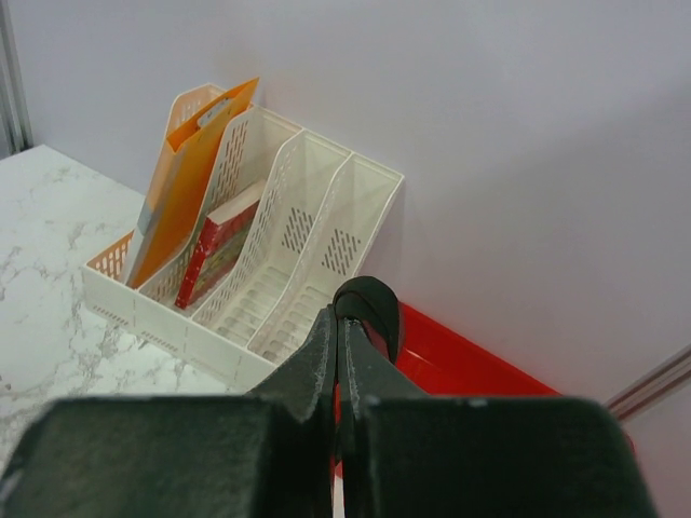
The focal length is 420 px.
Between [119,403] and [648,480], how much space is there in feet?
2.590

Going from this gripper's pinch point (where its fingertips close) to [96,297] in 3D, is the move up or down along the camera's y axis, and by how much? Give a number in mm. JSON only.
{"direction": "down", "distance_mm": 31}

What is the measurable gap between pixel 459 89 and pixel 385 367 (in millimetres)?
511

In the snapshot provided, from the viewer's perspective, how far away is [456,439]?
3.1 cm

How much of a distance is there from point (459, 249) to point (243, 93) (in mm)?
380

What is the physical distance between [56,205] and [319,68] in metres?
0.514

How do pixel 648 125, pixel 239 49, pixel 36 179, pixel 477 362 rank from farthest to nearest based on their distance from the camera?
pixel 36 179, pixel 477 362, pixel 239 49, pixel 648 125

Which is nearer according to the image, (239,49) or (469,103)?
(469,103)

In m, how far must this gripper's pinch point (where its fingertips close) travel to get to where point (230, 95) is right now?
0.459

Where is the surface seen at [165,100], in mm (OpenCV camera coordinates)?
(-287, -257, 677)

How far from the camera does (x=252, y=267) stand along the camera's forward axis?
0.709 metres

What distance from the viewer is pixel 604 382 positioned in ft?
2.248

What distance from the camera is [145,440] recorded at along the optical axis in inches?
1.24

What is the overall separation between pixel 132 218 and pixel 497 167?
24.41 inches

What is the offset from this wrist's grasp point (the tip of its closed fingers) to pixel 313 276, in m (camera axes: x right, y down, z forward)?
(-0.052, 0.010, 0.616)

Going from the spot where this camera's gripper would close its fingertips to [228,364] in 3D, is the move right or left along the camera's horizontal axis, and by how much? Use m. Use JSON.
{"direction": "left", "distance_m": 0.151}

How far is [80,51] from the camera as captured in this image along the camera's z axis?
679mm

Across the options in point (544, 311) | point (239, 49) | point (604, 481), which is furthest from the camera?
point (544, 311)

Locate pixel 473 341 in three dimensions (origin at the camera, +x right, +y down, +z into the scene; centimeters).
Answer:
(22.6, 14.2, 73.2)

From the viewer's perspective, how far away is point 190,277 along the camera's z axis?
593mm

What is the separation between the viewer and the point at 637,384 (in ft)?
2.165

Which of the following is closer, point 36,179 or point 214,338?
point 214,338

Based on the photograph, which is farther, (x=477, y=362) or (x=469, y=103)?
(x=477, y=362)

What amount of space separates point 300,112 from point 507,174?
303 mm

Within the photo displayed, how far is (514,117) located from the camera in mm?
521

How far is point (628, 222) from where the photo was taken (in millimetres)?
540

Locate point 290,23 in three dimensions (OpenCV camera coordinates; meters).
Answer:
(-0.069, -0.310, 0.549)
